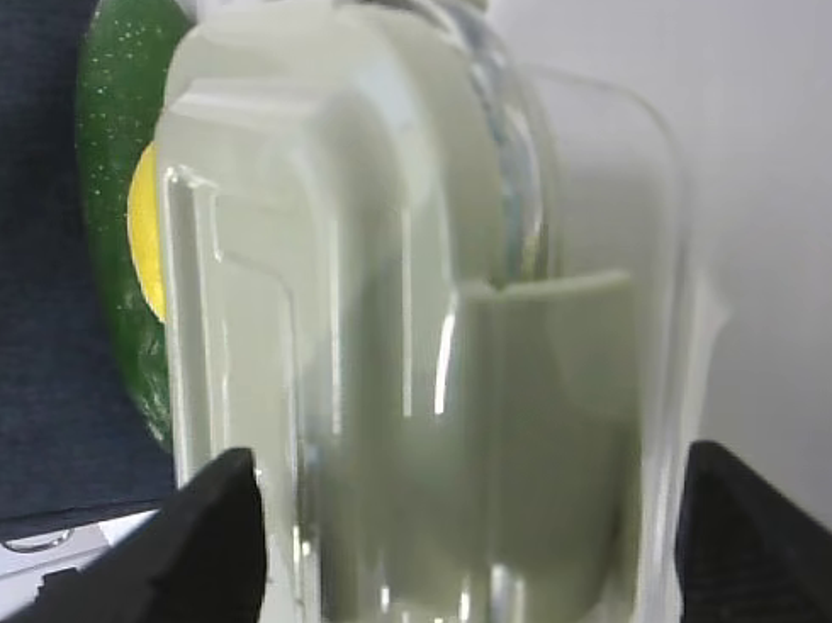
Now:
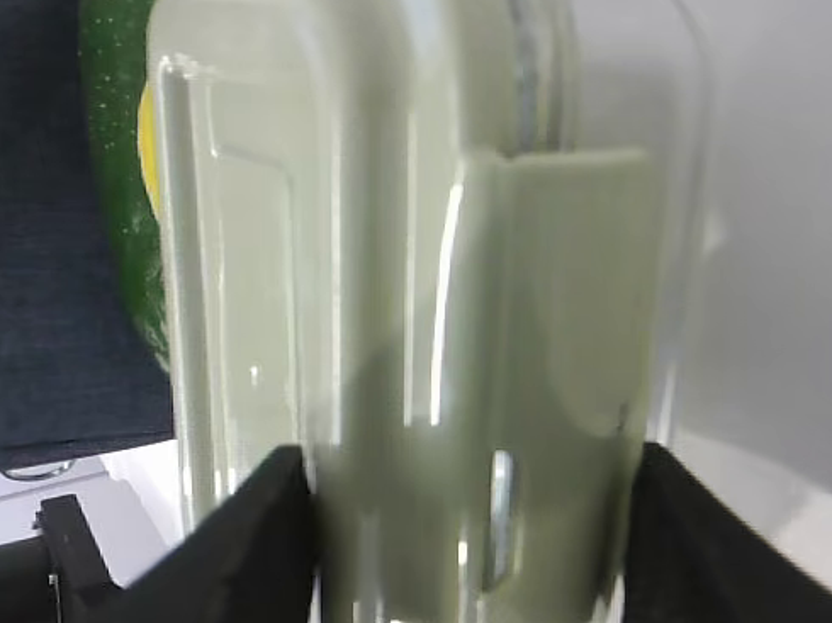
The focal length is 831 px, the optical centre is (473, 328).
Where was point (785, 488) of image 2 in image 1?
hidden
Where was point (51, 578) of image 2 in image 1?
out of view
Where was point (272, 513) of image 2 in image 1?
on the gripper
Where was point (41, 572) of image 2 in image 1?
out of view
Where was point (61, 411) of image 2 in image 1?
[60, 482]
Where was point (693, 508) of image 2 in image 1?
on the gripper
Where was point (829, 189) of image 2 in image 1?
[720, 253]
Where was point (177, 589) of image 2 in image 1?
on the gripper
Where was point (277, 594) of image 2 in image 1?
on the gripper
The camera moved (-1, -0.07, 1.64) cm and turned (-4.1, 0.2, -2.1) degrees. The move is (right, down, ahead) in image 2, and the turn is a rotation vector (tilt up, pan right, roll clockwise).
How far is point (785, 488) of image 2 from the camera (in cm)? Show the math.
Same point in image 1: hidden, so can't triangulate
Depth by eye ≈ 13.4 cm
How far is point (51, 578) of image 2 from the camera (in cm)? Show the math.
Same point in image 1: out of view, so can't triangulate
Depth by eye ≈ 59.9 cm
